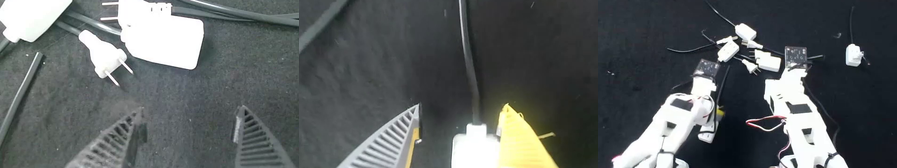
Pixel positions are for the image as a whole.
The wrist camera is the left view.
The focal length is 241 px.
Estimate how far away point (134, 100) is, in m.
0.171
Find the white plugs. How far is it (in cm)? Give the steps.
Pixel: (101, 55)
Edge pixels: (92, 62), (120, 48)
Size in pixels = √((120 - 92)² + (62 - 48)²) = 31 px
Real size ≈ 2.3 cm
Distance = focal length × real size / size in pixels = 241 × 2.3 / 31 = 17.9 cm
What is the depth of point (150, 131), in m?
0.165
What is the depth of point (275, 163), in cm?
9.1
